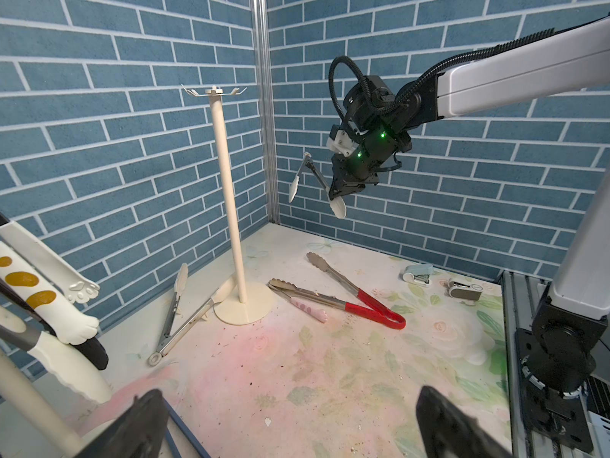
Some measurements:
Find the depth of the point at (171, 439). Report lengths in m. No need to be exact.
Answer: 0.34 m from the camera.
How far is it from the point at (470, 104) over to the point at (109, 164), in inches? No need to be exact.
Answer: They're about 25 in apart.
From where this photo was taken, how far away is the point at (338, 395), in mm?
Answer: 408 mm.
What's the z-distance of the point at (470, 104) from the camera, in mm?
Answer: It's roughly 367 mm from the lens.
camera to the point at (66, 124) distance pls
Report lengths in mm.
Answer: About 430 mm from the camera.
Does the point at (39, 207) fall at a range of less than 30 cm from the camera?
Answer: No
